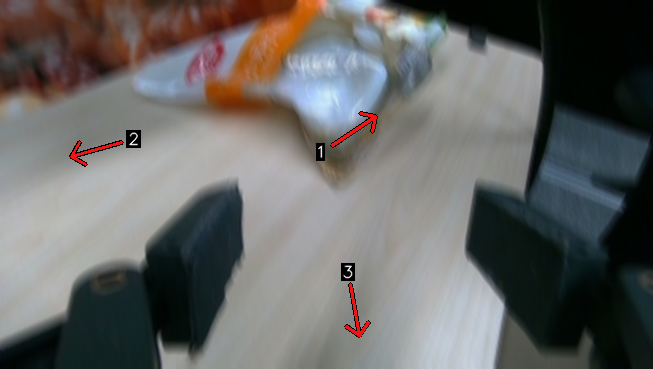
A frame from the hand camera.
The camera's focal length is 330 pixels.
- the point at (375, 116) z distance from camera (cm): 23
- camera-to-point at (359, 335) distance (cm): 16
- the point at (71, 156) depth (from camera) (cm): 22
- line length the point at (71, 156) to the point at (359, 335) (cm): 22
